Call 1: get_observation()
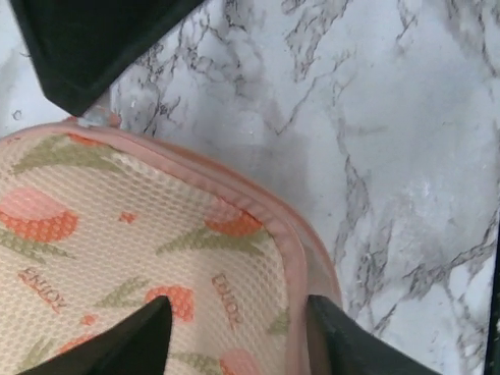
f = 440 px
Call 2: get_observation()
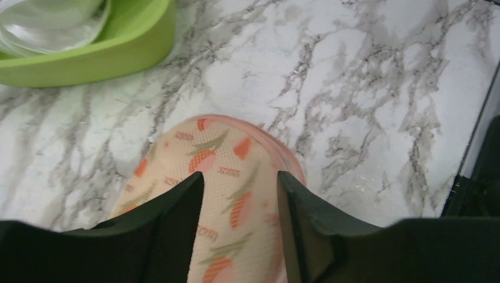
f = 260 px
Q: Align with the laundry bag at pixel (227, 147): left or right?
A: Left
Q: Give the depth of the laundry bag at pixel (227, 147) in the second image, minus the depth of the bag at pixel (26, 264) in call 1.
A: 0.077 meters
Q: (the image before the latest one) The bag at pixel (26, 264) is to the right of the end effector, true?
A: No
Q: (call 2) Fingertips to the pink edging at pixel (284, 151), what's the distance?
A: 0.128 meters
